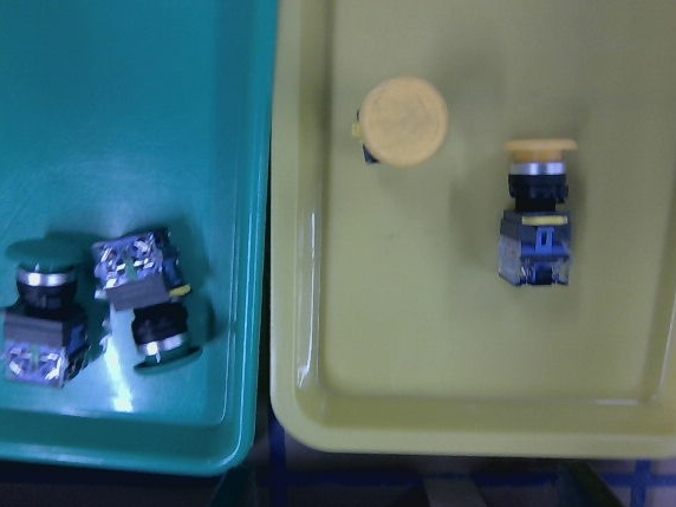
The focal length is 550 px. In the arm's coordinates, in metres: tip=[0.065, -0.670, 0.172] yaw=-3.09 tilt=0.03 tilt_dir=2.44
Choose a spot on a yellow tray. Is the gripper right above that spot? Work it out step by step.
Yellow tray: at (407, 351)
Where the gripper would land: (377, 342)
Gap right in the picture ~ 0.018 m
Gap up in the picture ~ -0.007 m
Picture right, in the arm's axes = (cos(yaw), sin(yaw)) = (cos(-3.09), sin(-3.09)) = (-0.999, -0.052)
Picture up, in the arm's axes = (-sin(yaw), cos(yaw)) = (0.052, -0.999)
Move = gap right * picture right + gap up * picture up = 0.018 * (-0.999, -0.052) + (-0.007) * (0.052, -0.999) = (-0.018, 0.006) m
New position = tip + move = (0.065, -0.670) + (-0.018, 0.006) = (0.047, -0.664) m
Distance to move = sqrt((-0.018)**2 + 0.006**2) = 0.019 m
Lined up (within 0.02 m)? 0.019 < 0.02, so yes
